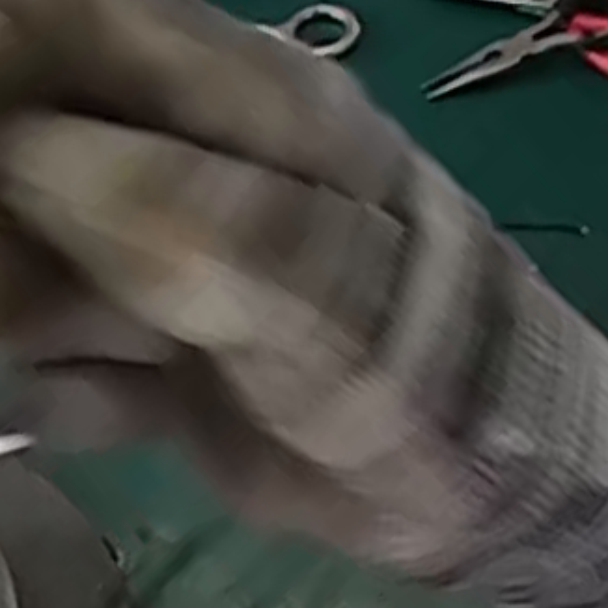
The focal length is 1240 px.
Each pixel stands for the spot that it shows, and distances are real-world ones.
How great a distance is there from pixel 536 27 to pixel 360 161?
0.38 metres

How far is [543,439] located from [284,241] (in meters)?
0.05

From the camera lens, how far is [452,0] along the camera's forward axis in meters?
0.56

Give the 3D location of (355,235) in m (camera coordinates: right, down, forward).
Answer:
(0.007, -0.009, 0.170)

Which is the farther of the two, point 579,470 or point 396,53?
point 396,53

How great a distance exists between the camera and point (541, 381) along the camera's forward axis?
18.1 centimetres

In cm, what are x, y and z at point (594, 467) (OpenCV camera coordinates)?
(4.4, 2.5, 18.6)

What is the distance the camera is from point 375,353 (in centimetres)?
16.8

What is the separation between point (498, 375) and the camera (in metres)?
0.18

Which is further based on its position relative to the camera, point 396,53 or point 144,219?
point 396,53

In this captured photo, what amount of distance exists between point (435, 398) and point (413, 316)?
0.01 meters

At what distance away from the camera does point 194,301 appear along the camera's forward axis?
6.60 inches

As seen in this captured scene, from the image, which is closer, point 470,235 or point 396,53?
point 470,235

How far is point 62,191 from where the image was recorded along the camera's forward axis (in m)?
0.17

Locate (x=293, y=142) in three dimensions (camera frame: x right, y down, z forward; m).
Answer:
(-0.001, -0.023, 0.177)

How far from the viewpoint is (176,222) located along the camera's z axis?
168 mm

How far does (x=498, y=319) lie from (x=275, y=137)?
1.64 inches

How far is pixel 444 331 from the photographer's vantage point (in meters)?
0.17

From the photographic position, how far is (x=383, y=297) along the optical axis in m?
0.17

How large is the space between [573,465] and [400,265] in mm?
41
